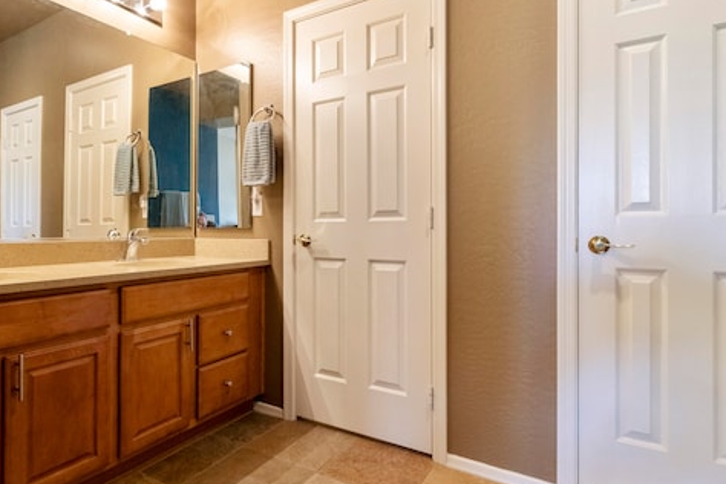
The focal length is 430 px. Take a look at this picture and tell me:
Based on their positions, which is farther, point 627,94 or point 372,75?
point 372,75

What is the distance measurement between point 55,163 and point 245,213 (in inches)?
35.3

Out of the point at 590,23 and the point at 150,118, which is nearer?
the point at 590,23

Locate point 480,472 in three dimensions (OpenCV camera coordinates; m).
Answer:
(0.45, 0.90, 1.74)

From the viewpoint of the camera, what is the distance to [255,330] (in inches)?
84.8

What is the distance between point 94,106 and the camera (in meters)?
1.88

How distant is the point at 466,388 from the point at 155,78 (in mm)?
2136

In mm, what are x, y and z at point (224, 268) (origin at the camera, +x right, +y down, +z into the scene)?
(-643, 124, 1906)

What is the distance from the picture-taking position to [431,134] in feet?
5.94

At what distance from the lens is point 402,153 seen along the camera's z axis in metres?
1.88

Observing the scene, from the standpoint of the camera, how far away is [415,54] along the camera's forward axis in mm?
1843

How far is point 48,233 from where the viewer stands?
1716 millimetres

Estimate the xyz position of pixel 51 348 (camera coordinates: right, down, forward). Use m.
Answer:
(-0.98, 0.34, 1.24)

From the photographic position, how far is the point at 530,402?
1657mm

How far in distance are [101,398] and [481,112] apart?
1.75m

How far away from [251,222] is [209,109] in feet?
2.31

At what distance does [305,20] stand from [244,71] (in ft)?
1.37

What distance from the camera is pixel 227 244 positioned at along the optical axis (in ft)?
7.56

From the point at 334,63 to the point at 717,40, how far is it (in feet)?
4.44

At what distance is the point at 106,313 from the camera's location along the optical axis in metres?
1.41
